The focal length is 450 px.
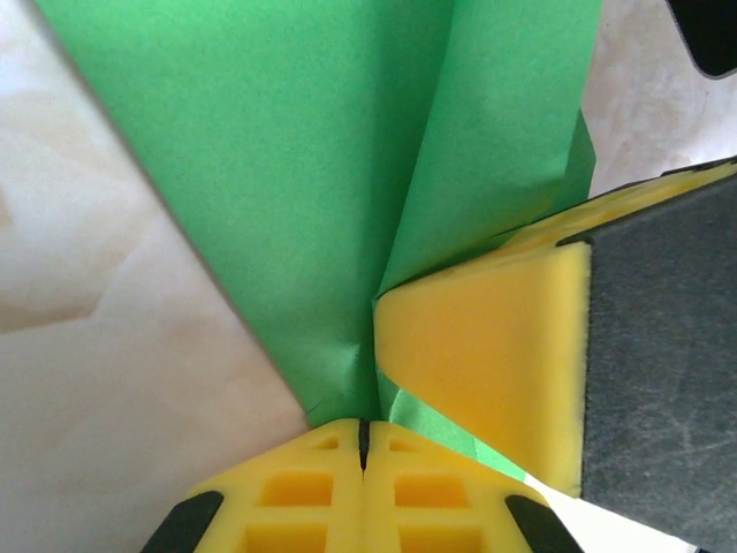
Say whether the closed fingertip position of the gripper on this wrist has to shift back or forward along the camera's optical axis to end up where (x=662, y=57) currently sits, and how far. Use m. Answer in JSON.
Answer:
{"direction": "forward", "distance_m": 0.054}

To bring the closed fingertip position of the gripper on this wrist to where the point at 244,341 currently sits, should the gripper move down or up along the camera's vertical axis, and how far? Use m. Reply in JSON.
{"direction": "up", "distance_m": 0.024}

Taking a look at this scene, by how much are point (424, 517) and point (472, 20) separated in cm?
8.0

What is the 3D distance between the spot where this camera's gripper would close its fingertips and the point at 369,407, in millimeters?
8

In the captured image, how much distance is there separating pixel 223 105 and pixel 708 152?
0.658 feet

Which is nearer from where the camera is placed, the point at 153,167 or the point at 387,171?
the point at 153,167

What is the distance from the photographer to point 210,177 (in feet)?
0.228

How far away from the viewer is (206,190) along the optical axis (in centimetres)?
7.0

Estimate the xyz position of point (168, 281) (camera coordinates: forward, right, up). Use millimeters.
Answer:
(69, -29, 0)

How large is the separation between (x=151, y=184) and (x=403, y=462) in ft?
0.189

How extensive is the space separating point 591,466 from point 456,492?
20mm

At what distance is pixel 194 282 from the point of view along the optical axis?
7.1 centimetres

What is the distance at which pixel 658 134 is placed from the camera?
0.155 meters

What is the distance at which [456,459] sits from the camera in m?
0.074

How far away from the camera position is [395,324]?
3.32 inches

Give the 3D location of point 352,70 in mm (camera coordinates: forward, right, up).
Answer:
(79, -1, 37)

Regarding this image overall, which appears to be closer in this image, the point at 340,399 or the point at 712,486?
the point at 712,486

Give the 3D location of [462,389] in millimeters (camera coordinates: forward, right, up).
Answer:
(72, 16, -17)

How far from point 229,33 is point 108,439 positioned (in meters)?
0.064

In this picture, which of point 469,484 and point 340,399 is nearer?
point 469,484

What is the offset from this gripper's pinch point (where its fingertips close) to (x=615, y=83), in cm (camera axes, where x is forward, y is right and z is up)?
(4.0, 7.5, 9.3)

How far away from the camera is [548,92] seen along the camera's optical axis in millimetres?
87

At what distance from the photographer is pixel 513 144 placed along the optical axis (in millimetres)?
87

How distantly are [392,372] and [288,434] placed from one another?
0.023 m

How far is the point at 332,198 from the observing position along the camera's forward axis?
3.21 inches
